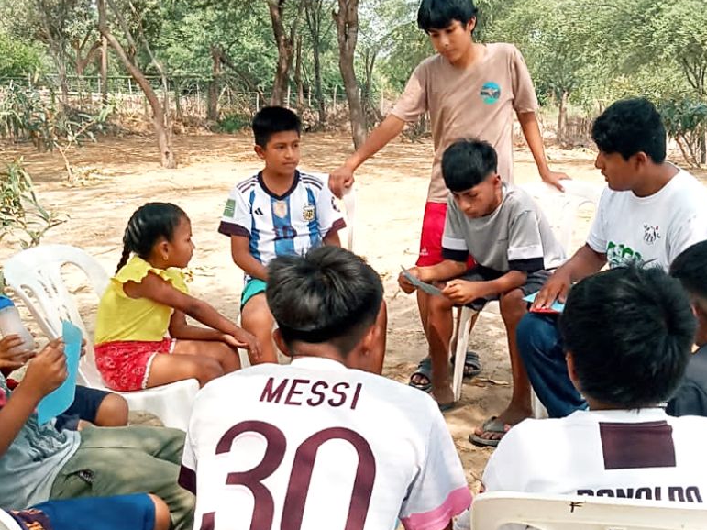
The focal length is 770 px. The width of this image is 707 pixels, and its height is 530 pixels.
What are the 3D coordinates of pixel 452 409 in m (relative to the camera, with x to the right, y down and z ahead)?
(0.47, 0.68, 3.61)

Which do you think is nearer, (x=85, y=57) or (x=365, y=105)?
(x=365, y=105)

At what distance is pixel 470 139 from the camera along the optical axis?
344 centimetres

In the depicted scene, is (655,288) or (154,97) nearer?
(655,288)

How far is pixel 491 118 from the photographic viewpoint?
374 cm

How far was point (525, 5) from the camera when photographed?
66.1 ft

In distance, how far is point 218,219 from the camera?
838cm

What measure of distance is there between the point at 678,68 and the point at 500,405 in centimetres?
1906

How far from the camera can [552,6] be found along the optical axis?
61.0 ft

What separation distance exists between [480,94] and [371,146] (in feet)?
2.00

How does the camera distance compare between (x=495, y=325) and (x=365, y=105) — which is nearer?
(x=495, y=325)

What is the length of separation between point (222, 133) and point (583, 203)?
1855 cm

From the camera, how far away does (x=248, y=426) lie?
1.45 meters

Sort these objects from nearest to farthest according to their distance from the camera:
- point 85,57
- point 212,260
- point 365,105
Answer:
point 212,260 < point 365,105 < point 85,57

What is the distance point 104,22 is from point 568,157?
384 inches

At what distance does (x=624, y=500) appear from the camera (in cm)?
122

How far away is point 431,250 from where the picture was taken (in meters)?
3.86

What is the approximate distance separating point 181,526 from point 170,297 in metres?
1.12

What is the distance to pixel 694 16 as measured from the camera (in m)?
15.5

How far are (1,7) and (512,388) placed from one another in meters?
28.4

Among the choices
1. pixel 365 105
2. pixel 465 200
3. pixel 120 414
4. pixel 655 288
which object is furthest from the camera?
pixel 365 105

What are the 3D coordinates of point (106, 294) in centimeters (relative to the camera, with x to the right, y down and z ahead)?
(-96, 12, 302)

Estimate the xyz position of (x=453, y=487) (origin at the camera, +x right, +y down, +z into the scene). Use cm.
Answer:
(20, 45, 155)
